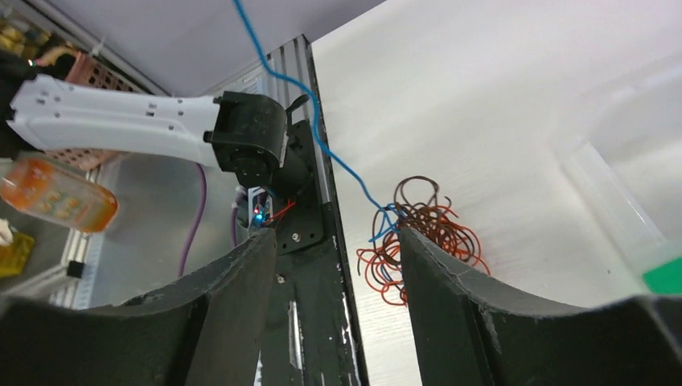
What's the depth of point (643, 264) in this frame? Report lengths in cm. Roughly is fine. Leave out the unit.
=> 24
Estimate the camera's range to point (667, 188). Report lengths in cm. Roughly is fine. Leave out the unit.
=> 28
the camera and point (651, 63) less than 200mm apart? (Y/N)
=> N.
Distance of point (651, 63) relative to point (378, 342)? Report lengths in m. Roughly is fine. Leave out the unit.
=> 0.38
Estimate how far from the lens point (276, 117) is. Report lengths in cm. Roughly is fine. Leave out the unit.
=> 37
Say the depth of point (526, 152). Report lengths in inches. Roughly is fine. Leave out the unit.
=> 14
